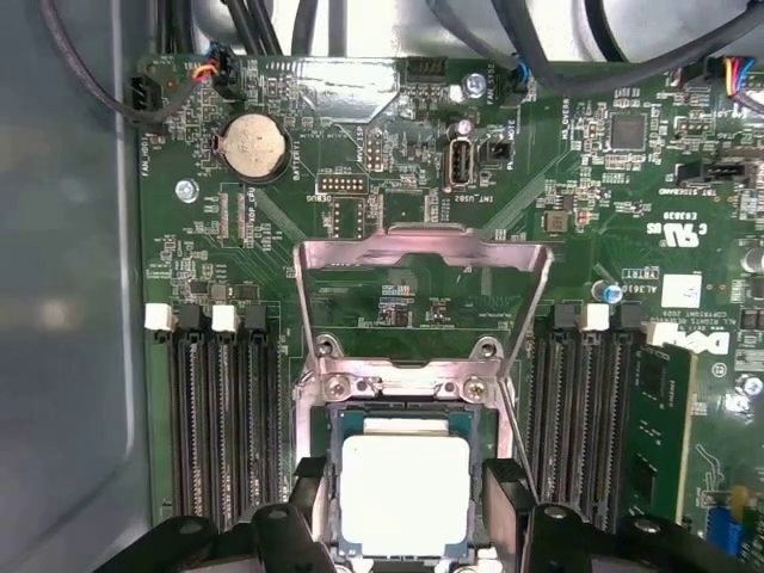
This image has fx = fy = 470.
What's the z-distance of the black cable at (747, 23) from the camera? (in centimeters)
~14.1 centimetres.

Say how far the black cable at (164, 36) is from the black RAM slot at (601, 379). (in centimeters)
~19.5 centimetres.

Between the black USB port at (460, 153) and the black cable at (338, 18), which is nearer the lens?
The black USB port.

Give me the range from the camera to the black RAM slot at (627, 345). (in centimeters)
~15.6 centimetres.

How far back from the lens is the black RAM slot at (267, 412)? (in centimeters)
~16.5 centimetres.

